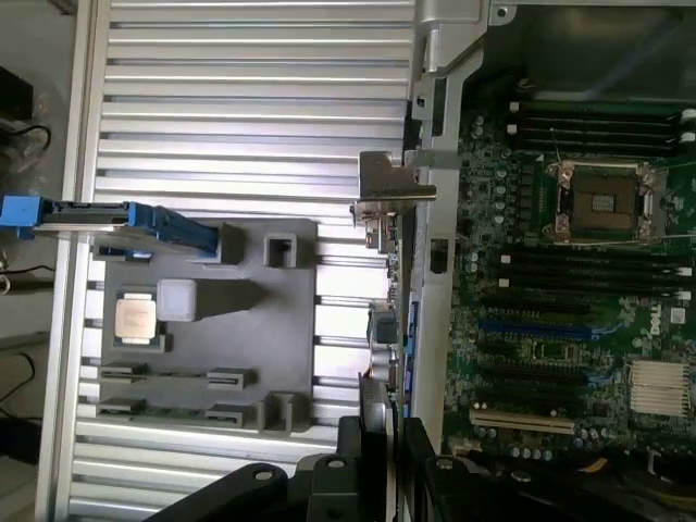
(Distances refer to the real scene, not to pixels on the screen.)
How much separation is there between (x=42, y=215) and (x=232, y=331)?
19.2 cm

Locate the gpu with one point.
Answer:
[387,326]

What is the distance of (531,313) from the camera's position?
380 millimetres

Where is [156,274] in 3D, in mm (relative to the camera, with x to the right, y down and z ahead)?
(-193, 9, 432)

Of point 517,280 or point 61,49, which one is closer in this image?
point 517,280

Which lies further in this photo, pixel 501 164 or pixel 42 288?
pixel 42 288

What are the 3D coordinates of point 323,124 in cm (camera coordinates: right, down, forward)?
(-2.3, -14.2, 42.7)

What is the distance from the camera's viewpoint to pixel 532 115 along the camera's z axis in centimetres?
38.3

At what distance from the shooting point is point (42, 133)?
3.918 ft

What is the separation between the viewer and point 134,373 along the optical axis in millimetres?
407

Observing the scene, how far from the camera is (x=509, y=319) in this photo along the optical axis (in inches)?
15.04

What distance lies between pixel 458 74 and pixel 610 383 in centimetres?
29.6

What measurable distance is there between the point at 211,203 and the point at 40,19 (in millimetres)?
1243

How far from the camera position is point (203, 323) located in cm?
42.4

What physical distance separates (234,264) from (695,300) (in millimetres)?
414

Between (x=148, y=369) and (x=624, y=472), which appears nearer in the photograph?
(x=624, y=472)

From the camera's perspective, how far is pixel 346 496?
0.082 meters

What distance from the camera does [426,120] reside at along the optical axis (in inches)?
10.59
